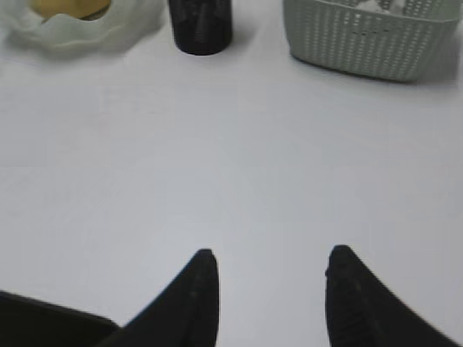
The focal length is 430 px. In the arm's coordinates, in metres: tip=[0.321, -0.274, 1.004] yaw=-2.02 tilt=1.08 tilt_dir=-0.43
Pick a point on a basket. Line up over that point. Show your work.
Basket: at (374, 35)
Where the gripper would land: below the image
Gap right in the image ~ 0.109 m
Gap up in the image ~ 0.357 m
Image right, in the arm's axes = (cos(yaw), sin(yaw)) = (cos(-2.02), sin(-2.02)) = (-0.434, -0.901)
Image up, in the arm's axes = (-sin(yaw), cos(yaw)) = (0.901, -0.434)
Move = gap right * image right + gap up * image up = 0.109 * (-0.434, -0.901) + 0.357 * (0.901, -0.434) = (0.274, -0.253) m
New position = tip + move = (0.321, -0.274) + (0.274, -0.253) = (0.595, -0.527) m
Length of the move = sqrt(0.274**2 + (-0.253)**2) = 0.373 m
Already lined up (within 0.02 m)? 0.373 >= 0.02, so no
